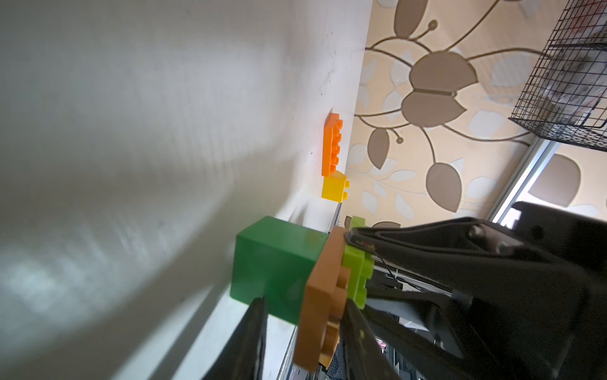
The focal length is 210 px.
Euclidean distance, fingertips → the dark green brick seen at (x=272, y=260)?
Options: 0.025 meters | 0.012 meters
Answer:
0.025 meters
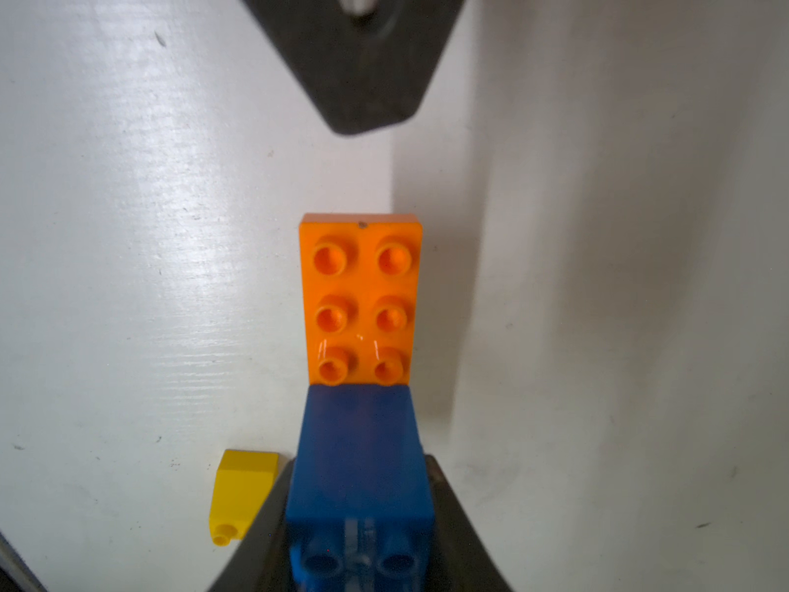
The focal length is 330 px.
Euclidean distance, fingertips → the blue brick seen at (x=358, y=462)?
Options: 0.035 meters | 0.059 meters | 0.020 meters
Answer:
0.020 meters
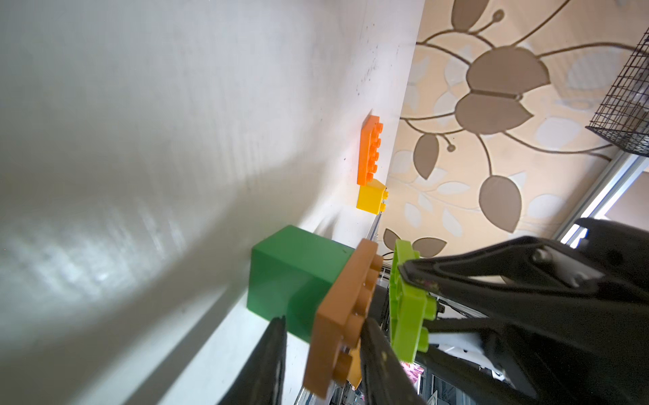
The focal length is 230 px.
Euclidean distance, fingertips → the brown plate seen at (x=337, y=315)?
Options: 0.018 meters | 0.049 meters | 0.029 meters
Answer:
0.029 meters
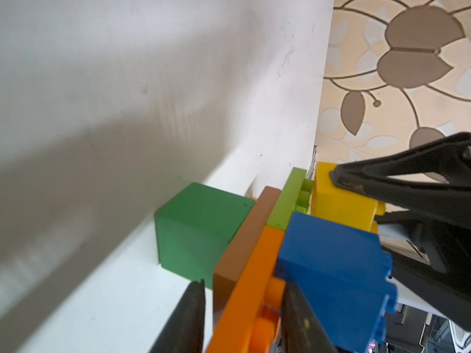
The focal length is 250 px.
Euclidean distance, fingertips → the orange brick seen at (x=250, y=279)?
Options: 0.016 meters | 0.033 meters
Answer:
0.016 meters
